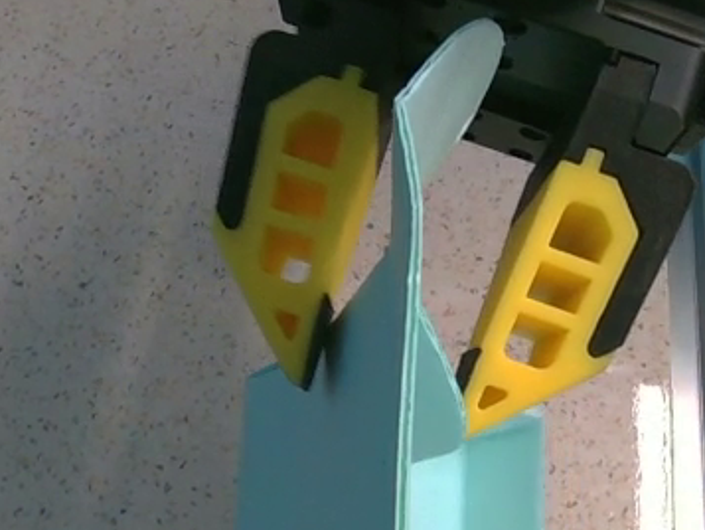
**How far away from the viewer does point 328,368 sit?
A) 8.3 centimeters
B) 15.0 centimeters**
B

**Is the camera more than 70 centimeters away from point 8,145?
A) No
B) Yes**
A

**How far is point 174,426 from where the picture was taken?
A) 7.4 centimeters
B) 16.1 centimeters
C) 3.4 centimeters
D) 35.0 centimeters**
D

**What distance is point 384,331 from the camera at?
A) 16.8 centimeters
B) 6.5 centimeters
C) 4.1 centimeters
D) 10.5 centimeters**
D

**Is the distance from the camera to point 322,493 greater than the distance to point 465,339?
A) No
B) Yes**
A

**Quick one: depth of point 109,36?
A) 22.8 centimeters
B) 89.3 centimeters
C) 45.1 centimeters**
C

